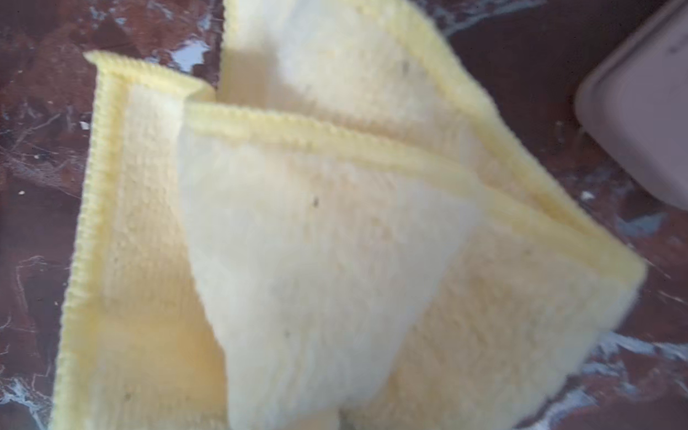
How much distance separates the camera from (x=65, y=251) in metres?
0.216

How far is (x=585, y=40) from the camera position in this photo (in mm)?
183

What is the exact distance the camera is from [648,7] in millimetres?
180

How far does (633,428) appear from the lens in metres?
0.206

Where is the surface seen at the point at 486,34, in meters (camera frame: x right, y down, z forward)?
(0.065, -0.079, 0.185)

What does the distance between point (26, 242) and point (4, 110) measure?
0.080 m

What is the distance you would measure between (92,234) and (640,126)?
19.4 cm

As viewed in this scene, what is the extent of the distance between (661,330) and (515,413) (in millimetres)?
154

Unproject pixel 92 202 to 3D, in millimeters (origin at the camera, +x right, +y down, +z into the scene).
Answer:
(-68, -3, 91)

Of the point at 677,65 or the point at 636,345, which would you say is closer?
the point at 677,65

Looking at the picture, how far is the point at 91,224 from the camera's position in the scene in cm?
9.1

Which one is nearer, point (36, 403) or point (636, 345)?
point (636, 345)

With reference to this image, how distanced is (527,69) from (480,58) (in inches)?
0.82

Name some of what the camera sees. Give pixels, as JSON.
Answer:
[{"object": "yellow cloth", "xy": [314, 246]}]

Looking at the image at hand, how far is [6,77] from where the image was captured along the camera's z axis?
0.668 ft

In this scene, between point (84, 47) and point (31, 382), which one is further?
point (31, 382)

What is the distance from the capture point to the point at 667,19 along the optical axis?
16.1 cm

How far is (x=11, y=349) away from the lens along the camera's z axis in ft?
0.755
